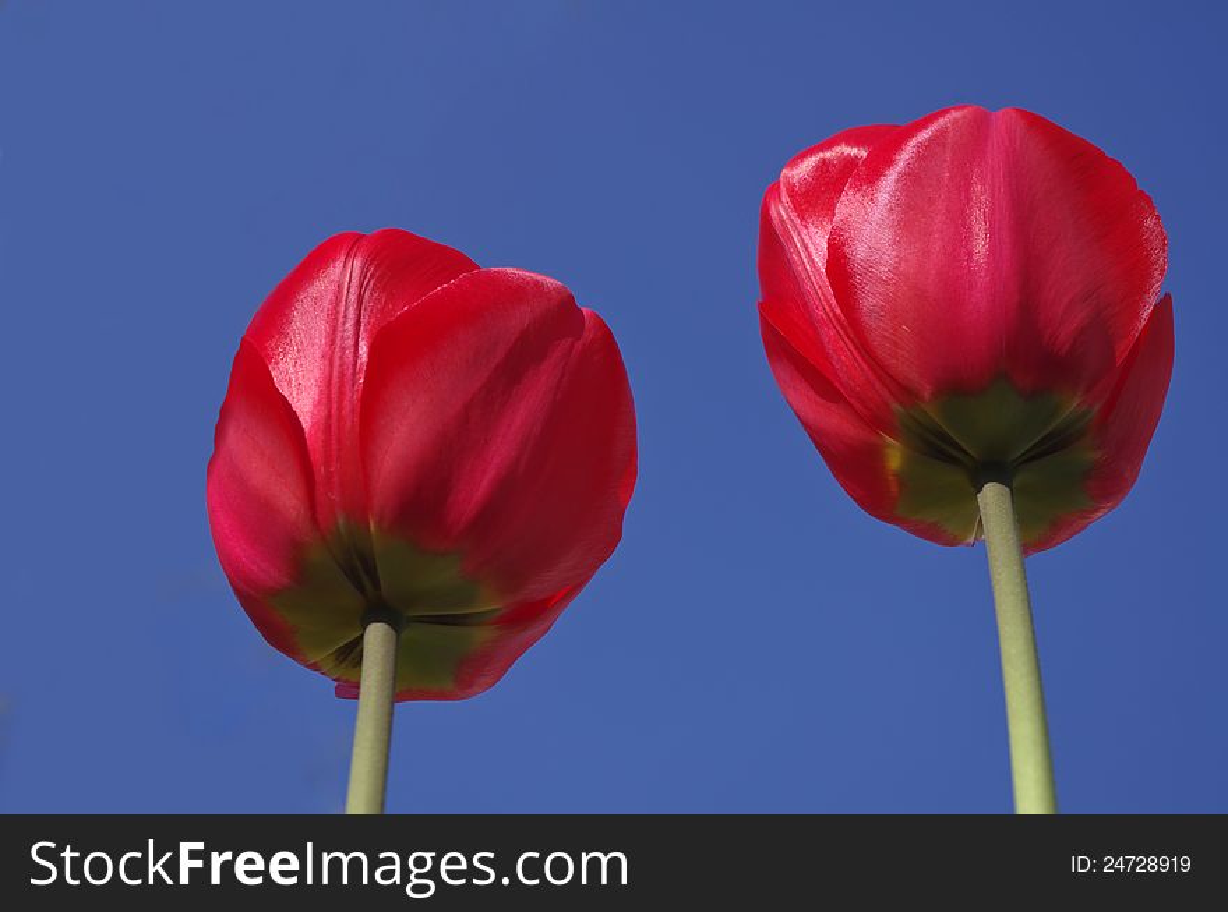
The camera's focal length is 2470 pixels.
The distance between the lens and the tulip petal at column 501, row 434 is 33.9 cm.
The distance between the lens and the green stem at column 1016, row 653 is 31.0 cm.
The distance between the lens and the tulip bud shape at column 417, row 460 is 33.7 cm.
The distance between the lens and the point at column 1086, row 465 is 36.4 cm.
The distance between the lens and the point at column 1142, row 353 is 35.5 cm.
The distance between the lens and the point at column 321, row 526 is 34.2 cm.
